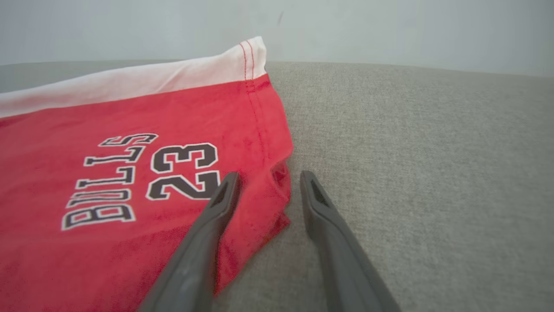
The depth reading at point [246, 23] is 375 mm.
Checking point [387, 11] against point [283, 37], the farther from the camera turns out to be point [283, 37].
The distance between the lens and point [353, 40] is 355 mm.
